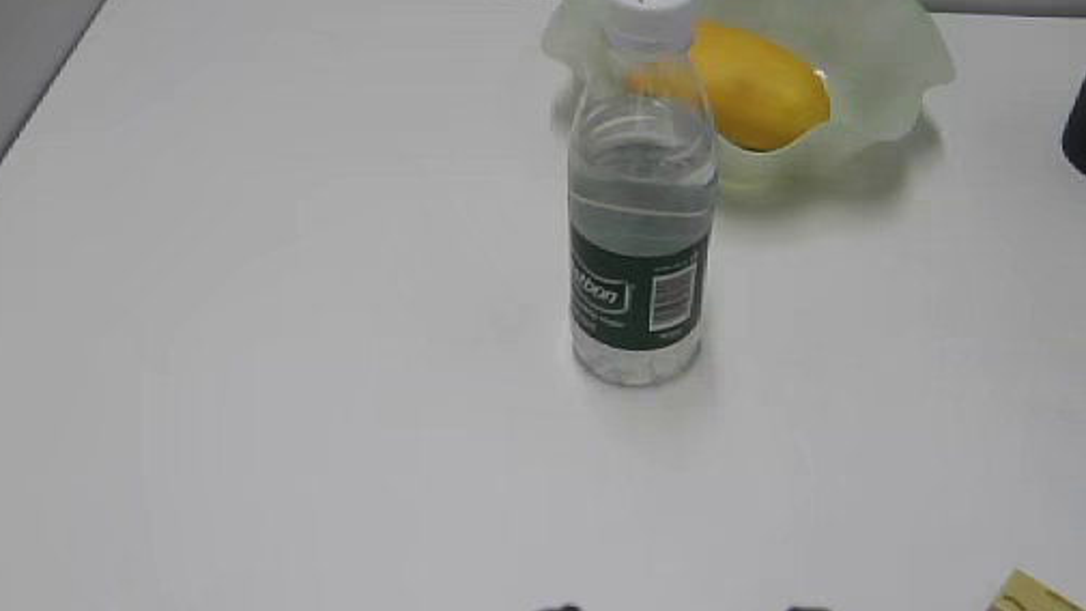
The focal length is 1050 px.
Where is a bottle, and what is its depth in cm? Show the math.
Position in the image: (644, 140)
Edge pixels: (570, 176), (715, 176)
Apparent size = 715 - 570 = 145 px
Real size ≈ 5.4 cm
Distance = focal length * real size / apparent size = 1050 * 5.4 / 145 = 39.1 cm
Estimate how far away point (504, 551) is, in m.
0.409
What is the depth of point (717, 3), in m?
0.642
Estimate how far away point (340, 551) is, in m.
0.405
